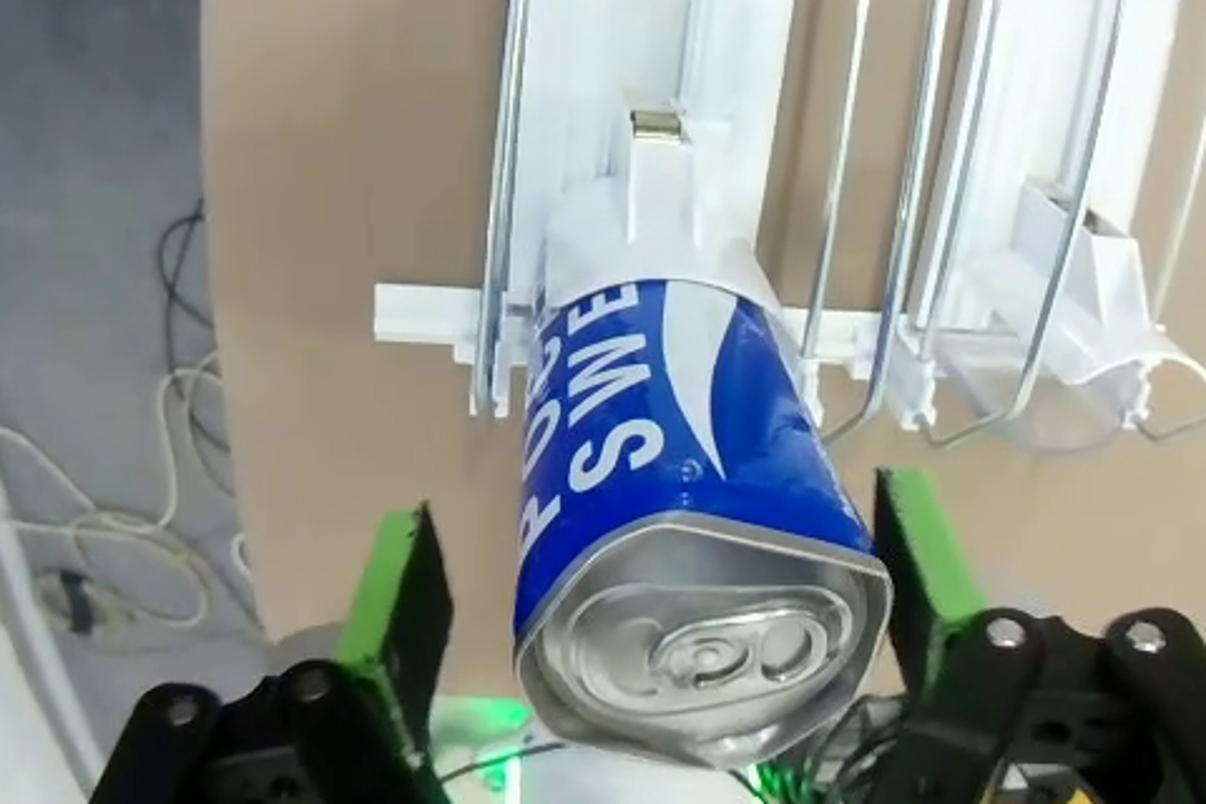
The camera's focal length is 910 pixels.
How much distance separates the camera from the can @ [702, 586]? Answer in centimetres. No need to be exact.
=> Looks like 11 cm.
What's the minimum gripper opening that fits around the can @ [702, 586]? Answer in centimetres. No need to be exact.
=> My estimate is 5 cm.
